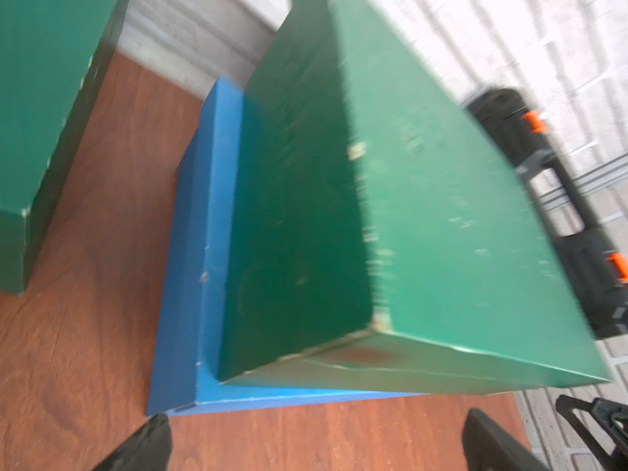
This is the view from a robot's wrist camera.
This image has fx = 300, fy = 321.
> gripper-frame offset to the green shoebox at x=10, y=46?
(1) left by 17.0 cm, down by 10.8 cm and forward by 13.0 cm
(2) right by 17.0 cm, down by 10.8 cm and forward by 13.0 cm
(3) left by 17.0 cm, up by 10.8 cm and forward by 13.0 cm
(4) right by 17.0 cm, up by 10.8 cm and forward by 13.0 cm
3
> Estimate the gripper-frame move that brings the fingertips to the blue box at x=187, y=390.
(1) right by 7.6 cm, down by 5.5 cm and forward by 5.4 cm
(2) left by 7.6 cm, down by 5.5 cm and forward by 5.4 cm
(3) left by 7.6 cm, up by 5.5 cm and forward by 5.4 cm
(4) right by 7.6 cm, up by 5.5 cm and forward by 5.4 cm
2
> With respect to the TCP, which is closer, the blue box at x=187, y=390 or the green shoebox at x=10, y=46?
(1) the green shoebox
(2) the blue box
2
